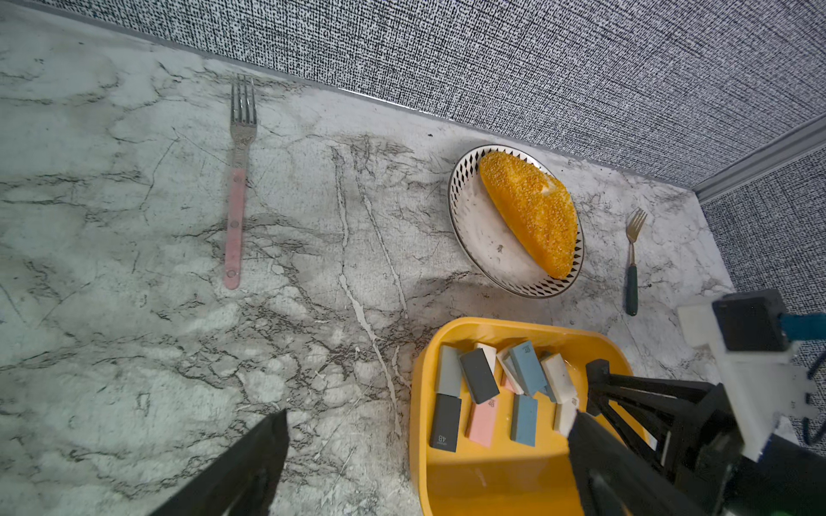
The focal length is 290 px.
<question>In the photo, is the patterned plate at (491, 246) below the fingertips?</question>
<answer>no</answer>
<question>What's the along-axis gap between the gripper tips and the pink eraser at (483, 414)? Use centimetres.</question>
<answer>12.9 cm</answer>
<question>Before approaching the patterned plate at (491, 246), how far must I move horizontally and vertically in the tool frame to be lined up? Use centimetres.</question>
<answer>right by 8.8 cm, down by 5.9 cm</answer>
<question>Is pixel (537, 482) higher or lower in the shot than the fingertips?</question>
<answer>lower</answer>
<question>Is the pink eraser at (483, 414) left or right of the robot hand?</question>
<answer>right</answer>
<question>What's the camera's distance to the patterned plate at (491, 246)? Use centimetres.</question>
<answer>36.4 cm</answer>
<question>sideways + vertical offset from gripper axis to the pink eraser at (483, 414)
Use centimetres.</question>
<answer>right by 6.0 cm, down by 16.6 cm</answer>
